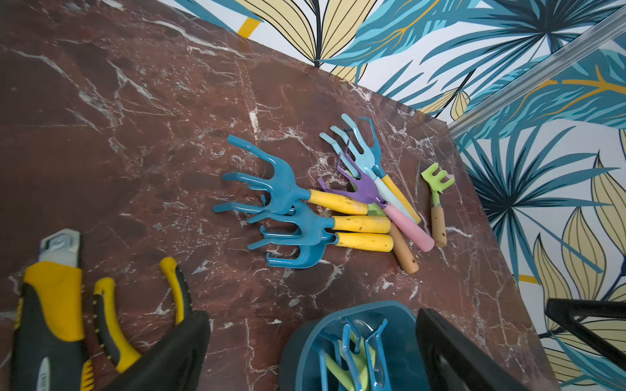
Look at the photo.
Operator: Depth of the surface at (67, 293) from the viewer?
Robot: 0.156 meters, roughly.
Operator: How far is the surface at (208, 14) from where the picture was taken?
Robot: Maybe 0.333 meters.
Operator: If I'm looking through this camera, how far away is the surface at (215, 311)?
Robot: Estimated at 0.210 meters.
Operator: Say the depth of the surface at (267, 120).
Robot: Its depth is about 0.330 meters.
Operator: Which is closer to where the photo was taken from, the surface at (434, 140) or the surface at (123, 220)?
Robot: That's the surface at (123, 220).
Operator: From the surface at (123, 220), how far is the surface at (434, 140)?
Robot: That's roughly 0.684 meters.
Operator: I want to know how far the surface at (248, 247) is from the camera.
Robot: 0.226 meters, roughly.
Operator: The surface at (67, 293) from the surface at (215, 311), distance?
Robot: It's about 0.105 meters.
